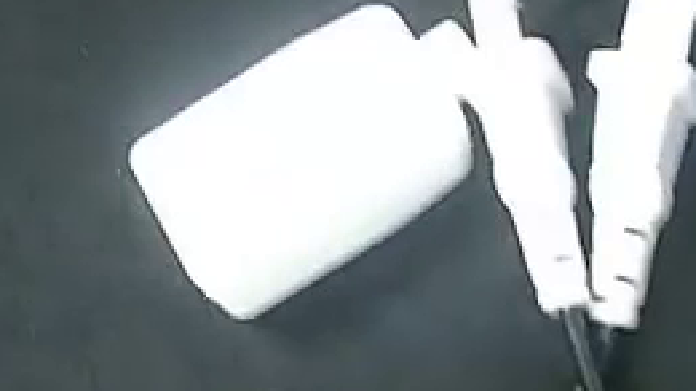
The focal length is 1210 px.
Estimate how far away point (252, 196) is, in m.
0.188
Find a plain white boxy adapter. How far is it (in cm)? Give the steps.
Position in the image: (338, 140)
Edges: (172, 243), (449, 70)
Size in pixels = sqrt((449 - 172)^2 + (243 - 70)^2) = 327 px
Physical size: about 5.1 cm
Distance = focal length * physical size / size in pixels = 1210 * 5.1 / 327 = 18.9 cm
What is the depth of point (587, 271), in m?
0.187
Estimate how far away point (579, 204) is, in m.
0.192
